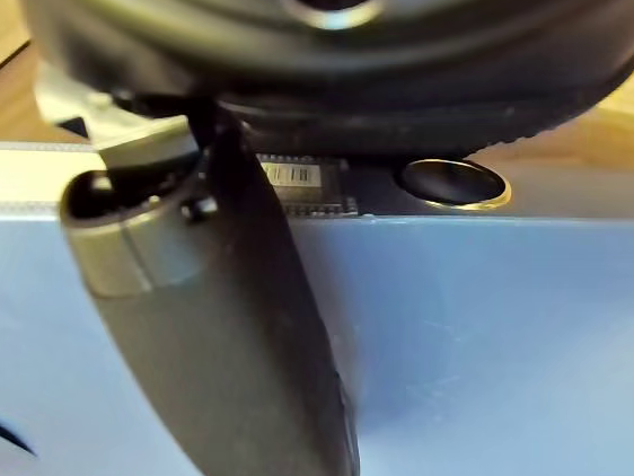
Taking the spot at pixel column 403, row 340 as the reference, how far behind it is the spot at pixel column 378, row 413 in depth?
by 0.02m
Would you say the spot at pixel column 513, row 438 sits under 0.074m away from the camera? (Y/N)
N
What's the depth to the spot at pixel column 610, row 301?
It's roughly 0.10m from the lens.
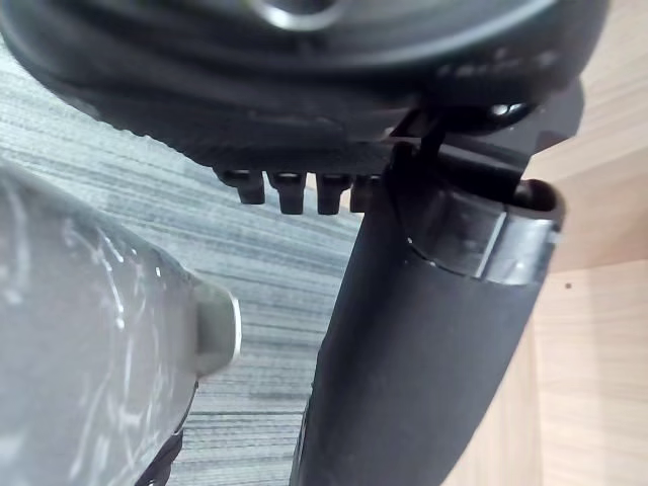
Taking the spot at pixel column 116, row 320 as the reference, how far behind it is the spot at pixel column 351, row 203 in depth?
by 0.05m
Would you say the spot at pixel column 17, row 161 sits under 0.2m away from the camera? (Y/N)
N
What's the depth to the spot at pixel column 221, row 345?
It's roughly 0.13m from the lens.
